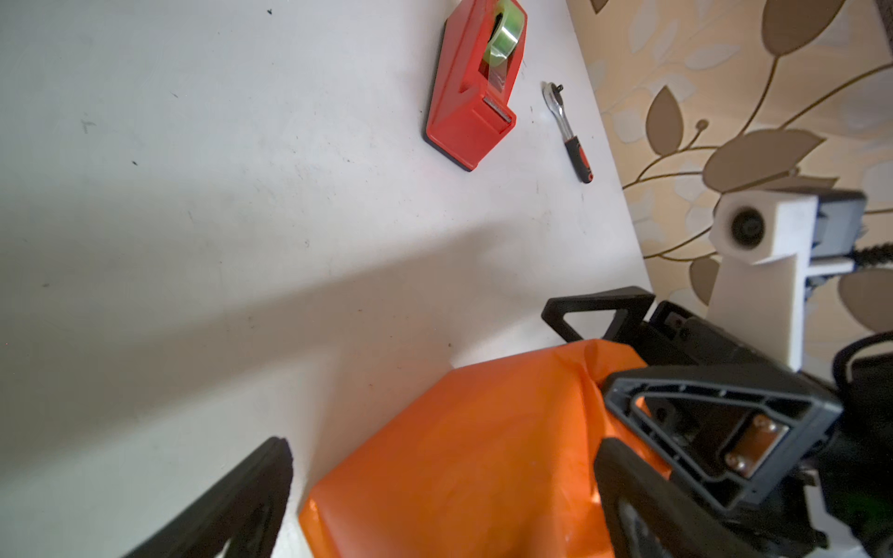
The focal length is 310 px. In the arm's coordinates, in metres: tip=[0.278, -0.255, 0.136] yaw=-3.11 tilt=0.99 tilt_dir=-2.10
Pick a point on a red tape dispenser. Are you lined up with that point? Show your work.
Red tape dispenser: pixel (470, 91)
Spot straight below the gripper: (310, 425)
Offset right in the image ≈ 0.072 m
Offset up in the image ≈ 0.230 m
Image right, in the arm's axes = (cos(yaw), sin(yaw)) = (cos(-3.11), sin(-3.11)) = (-1.000, -0.032)
Image up, in the arm's axes = (-sin(yaw), cos(yaw)) = (0.032, -1.000)
Move = offset right · image right + offset up · image up = 0.072 · (-1.000, -0.032) + 0.230 · (0.032, -1.000) = (-0.065, -0.232) m
New position = tip + move = (0.278, -0.255) + (-0.065, -0.232) = (0.213, -0.487) m
Length of the move = √((-0.065)² + (-0.232)²) = 0.241 m
Lined up (within 0.02 m)? 0.241 ≥ 0.02, so no
